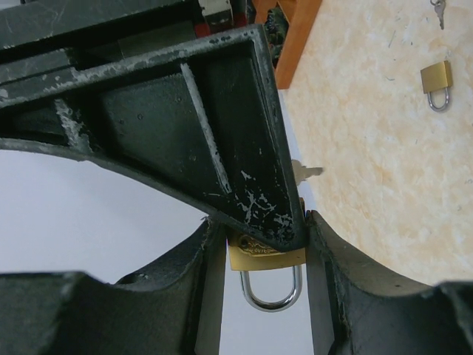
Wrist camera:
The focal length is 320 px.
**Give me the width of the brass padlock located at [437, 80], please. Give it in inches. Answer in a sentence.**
The estimated width of the brass padlock located at [437, 80] is 1.3 inches.

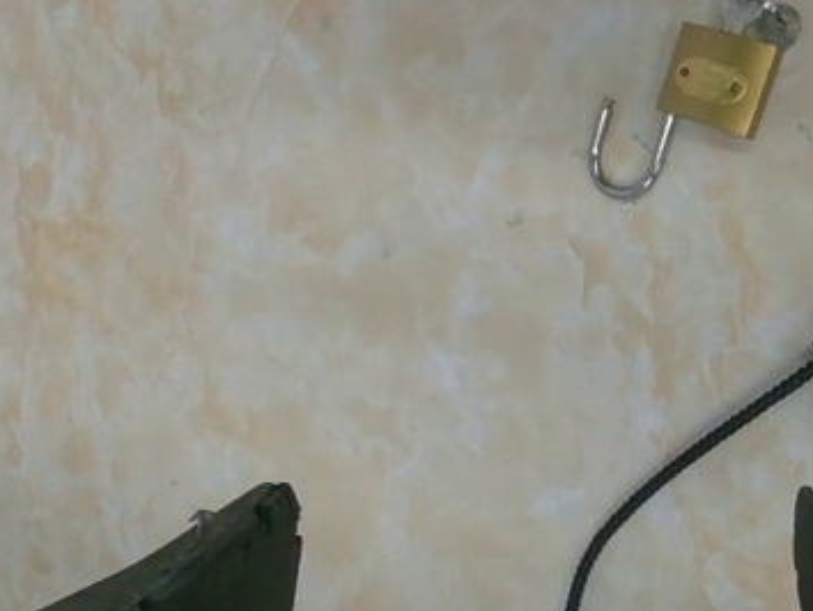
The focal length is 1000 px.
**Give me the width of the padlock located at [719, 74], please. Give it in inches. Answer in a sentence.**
The estimated width of the padlock located at [719, 74] is 1.4 inches.

